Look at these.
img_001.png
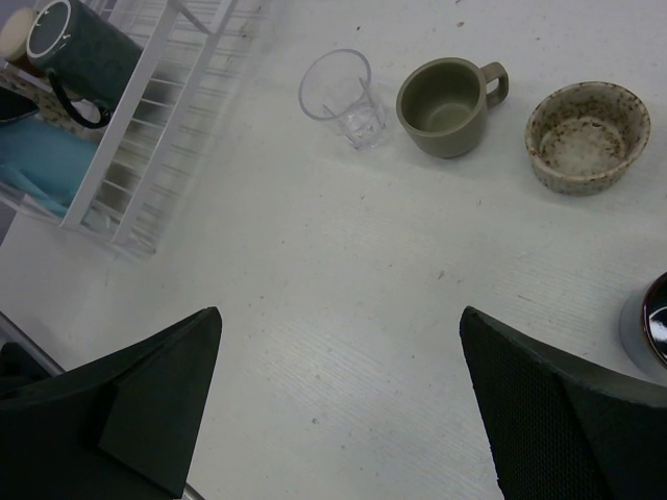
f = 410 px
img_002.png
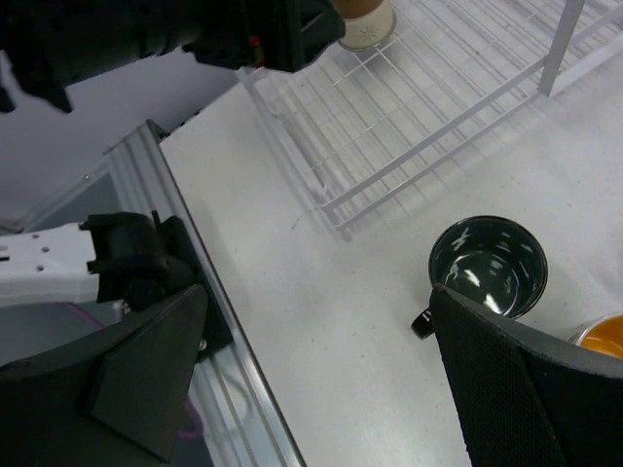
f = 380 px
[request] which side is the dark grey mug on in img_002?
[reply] Right
